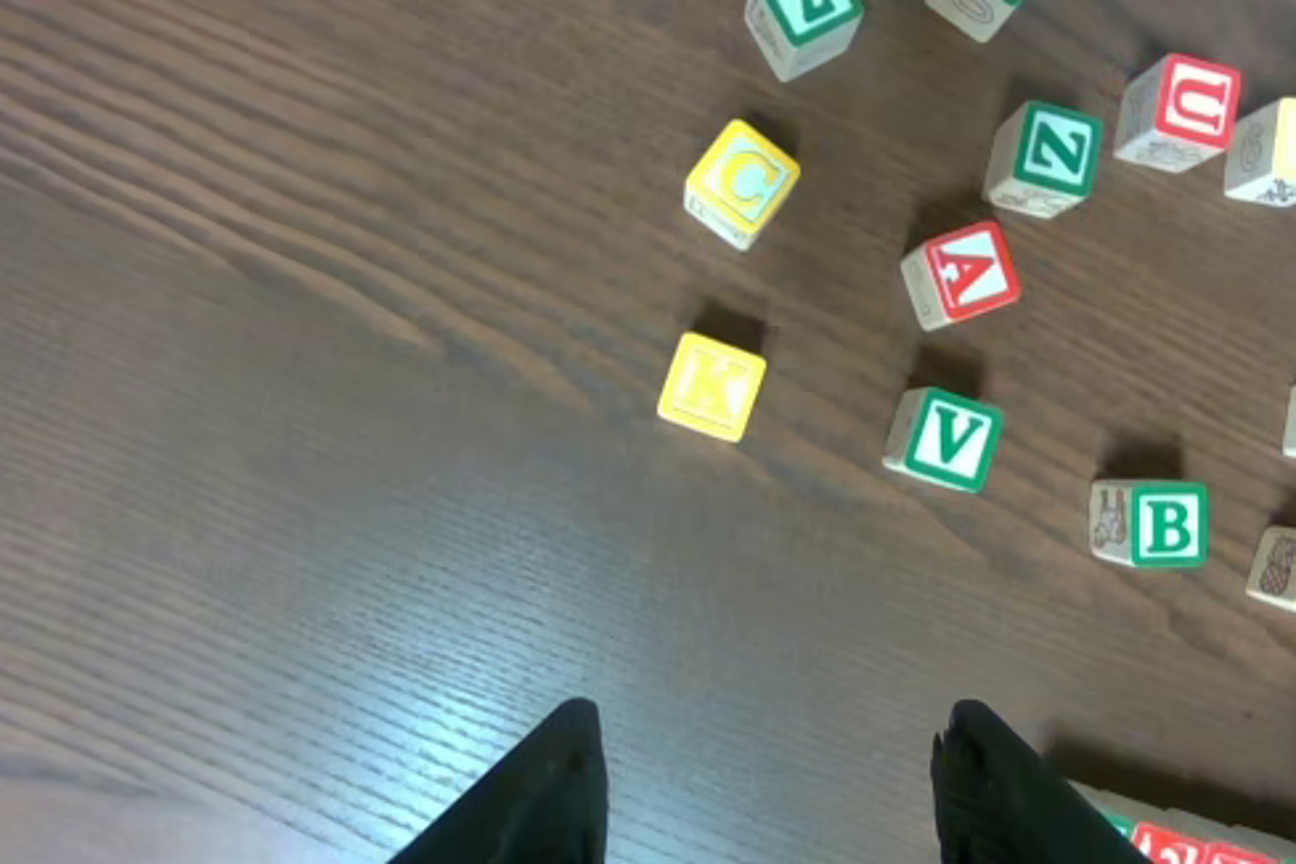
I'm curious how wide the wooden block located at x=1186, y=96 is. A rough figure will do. 4 cm.
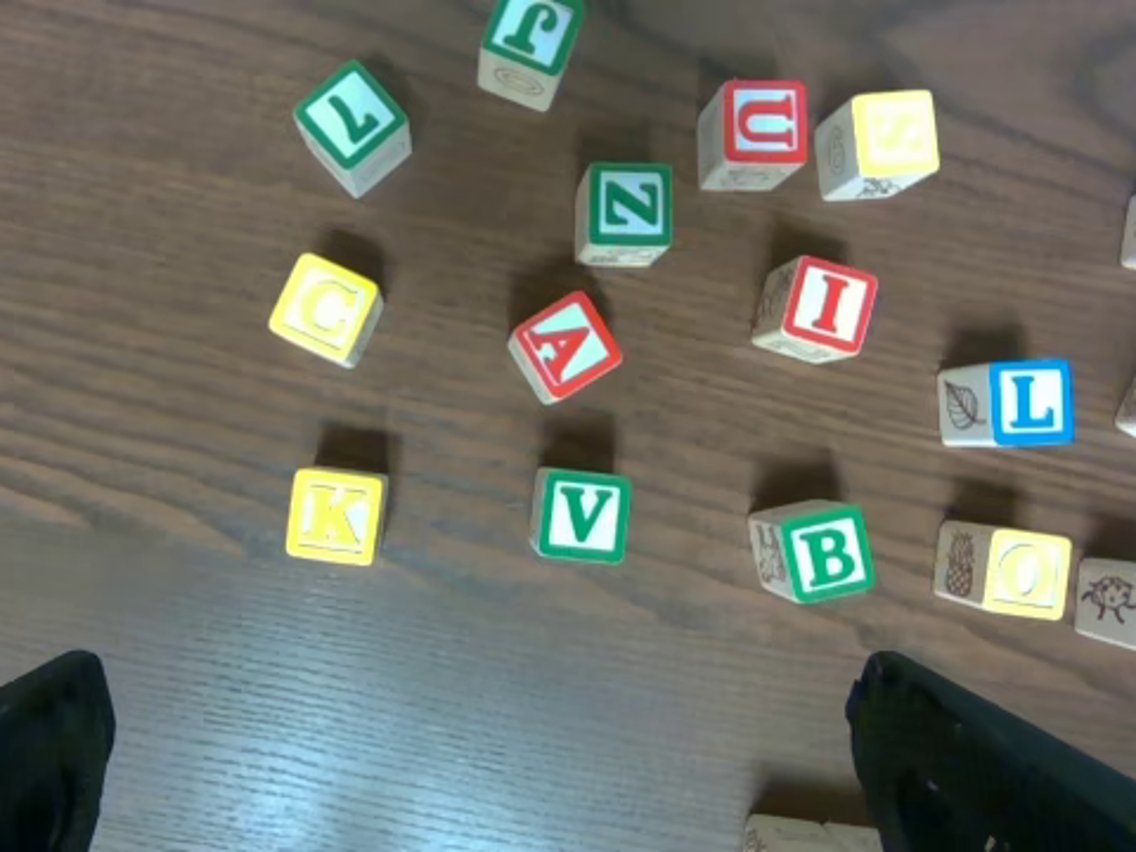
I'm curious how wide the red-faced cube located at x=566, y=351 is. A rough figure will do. 3 cm.
